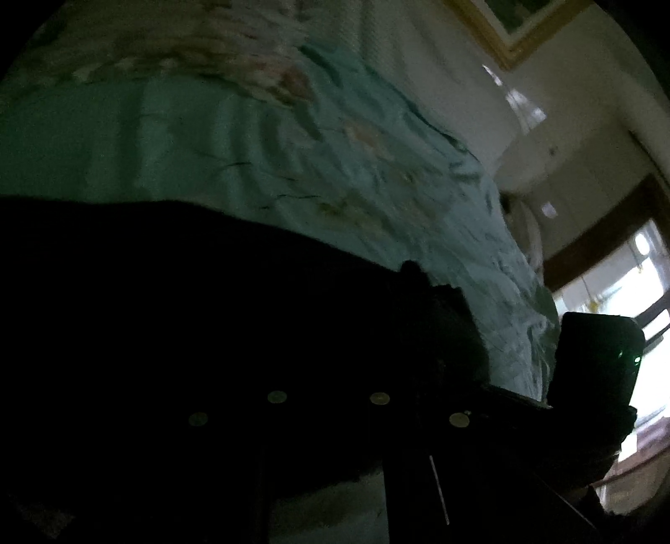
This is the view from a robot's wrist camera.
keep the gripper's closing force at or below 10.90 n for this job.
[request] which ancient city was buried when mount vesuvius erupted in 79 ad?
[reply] pompeii
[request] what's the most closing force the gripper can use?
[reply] it can use up to 10.90 n.
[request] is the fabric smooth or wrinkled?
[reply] wrinkled
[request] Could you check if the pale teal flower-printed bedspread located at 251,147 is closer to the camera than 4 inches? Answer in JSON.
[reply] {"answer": false}
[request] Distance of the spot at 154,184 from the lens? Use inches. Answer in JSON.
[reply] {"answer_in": 5.7}
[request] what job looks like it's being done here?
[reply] maybe making or tidying a bed
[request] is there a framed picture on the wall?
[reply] yes, there's one up near the top.
